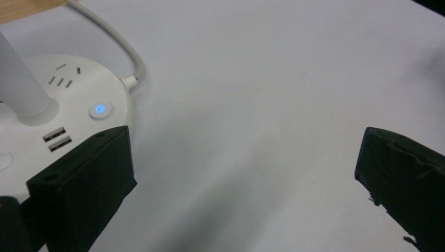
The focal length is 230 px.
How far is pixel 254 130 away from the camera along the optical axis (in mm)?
211

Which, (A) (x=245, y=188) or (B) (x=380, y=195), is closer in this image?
(B) (x=380, y=195)

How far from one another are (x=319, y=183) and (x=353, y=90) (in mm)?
131

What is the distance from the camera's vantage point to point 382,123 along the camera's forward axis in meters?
0.242

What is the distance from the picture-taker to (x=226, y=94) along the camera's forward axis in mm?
227

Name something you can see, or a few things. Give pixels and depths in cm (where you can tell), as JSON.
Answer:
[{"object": "white cable", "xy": [118, 39]}, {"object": "blue-lit button", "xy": [100, 110], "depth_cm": 16.3}]

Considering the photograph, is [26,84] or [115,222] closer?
[26,84]

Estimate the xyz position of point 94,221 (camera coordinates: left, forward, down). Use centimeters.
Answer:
(3.8, 6.7, 2.8)

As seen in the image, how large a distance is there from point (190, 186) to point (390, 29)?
384mm

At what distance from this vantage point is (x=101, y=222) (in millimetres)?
70

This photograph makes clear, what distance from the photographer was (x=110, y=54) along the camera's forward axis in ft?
0.756

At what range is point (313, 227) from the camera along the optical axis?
17.4 cm

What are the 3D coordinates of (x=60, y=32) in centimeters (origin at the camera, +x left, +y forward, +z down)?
(16.9, 23.6, -9.8)

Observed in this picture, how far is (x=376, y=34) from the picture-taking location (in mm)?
331

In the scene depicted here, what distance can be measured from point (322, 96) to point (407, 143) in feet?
0.616

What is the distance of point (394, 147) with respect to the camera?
0.072 metres

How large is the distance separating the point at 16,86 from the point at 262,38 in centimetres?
24.5

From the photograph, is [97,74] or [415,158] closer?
[415,158]
